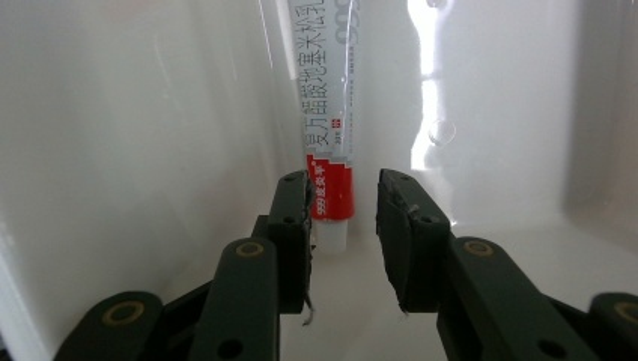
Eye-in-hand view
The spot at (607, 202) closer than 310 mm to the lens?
Yes.

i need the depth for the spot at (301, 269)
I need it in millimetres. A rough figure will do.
79 mm.

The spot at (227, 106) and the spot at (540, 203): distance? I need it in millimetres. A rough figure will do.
161 mm.

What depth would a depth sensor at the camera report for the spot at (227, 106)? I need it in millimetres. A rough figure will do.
157 mm.

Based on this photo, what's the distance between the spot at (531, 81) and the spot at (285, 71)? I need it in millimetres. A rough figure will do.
112 mm.

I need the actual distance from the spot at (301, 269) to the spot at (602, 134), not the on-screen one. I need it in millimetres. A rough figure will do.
158 mm.

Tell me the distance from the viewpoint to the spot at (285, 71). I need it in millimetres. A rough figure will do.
153 mm.

